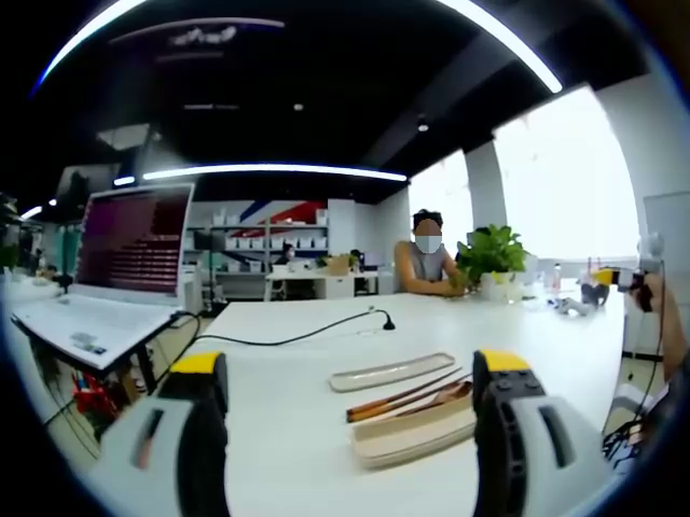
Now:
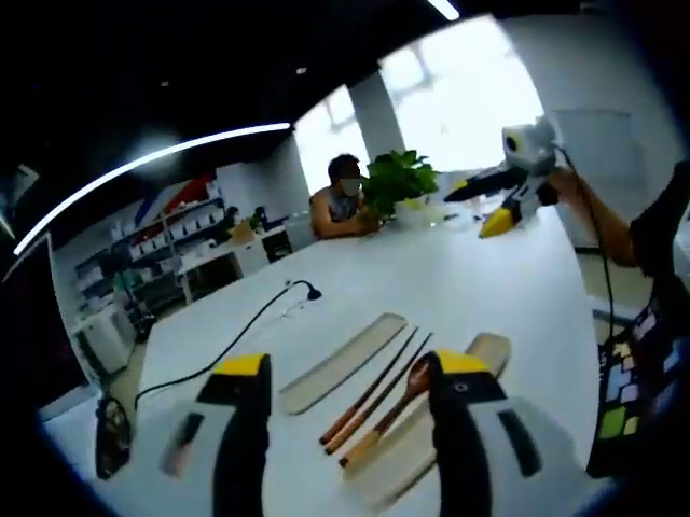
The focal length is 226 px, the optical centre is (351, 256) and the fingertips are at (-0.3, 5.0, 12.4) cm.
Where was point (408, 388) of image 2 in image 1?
[434, 399]
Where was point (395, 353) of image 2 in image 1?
[435, 378]
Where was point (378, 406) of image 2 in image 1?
[407, 405]
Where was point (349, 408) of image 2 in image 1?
[382, 399]
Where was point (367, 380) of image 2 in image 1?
[405, 388]
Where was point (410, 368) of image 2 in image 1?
[442, 390]
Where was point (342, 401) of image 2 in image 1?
[380, 394]
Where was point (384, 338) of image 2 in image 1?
[431, 367]
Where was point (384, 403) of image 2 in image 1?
[412, 404]
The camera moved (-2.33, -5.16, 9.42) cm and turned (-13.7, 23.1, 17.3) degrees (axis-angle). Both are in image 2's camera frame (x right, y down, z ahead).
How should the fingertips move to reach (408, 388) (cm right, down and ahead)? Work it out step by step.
In image 1: (434, 399)
Lens distortion: significant, but it mostly cancels in the depth
With the camera's turn undone = (434, 399) rotated by (13.7, -23.1, -17.3) degrees = (361, 312)
Shift in y = 312 - 388 = -76 px
Pixels from centre = 312 - 256 = 56 px
Depth = (focal length · move down - pixels from centre · move ahead) / shift = (226 · (-5.16) - 56 · 9.42) / (-76) = (-1166.16 - 527.52) / (-76) = -1693.68 / (-76) = 22.3 cm
Right of the camera ≈ 6.5 cm
Down from the camera ≈ 15.2 cm
Offset = (right, down, depth) - fingertips = (6.5, 15.2, 22.3) - (-0.3, 5.0, 12.4) = (6.8, 10.2, 9.9) cm
Is that point where the fingertips would close? no
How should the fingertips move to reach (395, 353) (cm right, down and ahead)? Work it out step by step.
In image 1: (435, 378)
Lens distortion: too large to triangulate
Depth by eye ≈ 30.1 cm
Right of the camera ≈ 6.3 cm
Down from the camera ≈ 14.1 cm
Offset = (right, down, depth) - fingertips = (6.3, 14.1, 30.1) - (-0.3, 5.0, 12.4) = (6.6, 9.1, 17.7) cm
Is that point where the fingertips would close? no
